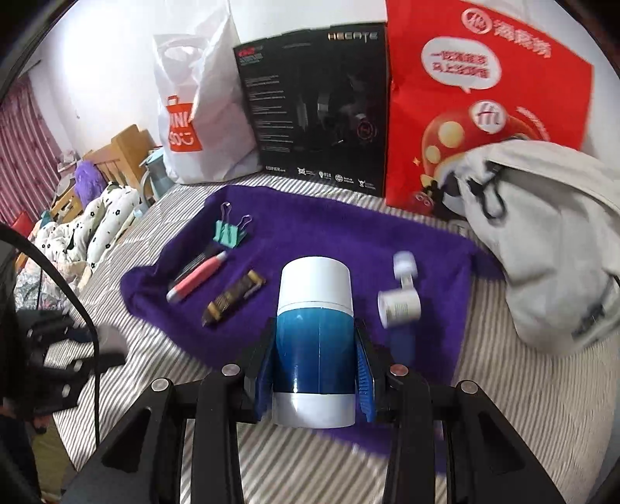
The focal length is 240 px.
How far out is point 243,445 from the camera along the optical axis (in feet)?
0.50

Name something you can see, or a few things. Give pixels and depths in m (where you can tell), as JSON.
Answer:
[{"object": "blue-and-white bottle", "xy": [315, 310], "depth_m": 0.095}, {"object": "grey drawstring bag", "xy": [543, 233]}]

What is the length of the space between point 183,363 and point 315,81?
35.1cm

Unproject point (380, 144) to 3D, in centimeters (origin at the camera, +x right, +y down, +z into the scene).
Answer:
(8.0, -14.5, 25.7)

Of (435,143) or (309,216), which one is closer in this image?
(435,143)

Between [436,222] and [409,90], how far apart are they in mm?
164

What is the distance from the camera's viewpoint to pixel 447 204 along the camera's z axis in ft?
0.80

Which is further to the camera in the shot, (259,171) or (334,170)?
(259,171)

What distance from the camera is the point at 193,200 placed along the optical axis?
388mm

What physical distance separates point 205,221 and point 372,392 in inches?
11.81

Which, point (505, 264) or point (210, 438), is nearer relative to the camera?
point (210, 438)

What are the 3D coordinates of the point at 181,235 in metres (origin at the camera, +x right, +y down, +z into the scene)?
(-0.174, -0.037, 0.275)

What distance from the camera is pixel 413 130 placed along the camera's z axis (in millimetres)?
207

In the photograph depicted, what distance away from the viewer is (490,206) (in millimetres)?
149

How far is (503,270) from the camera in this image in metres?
0.19

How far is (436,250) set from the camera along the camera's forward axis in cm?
22.0

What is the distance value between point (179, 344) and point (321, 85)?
0.32 metres

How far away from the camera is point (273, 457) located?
14.6cm
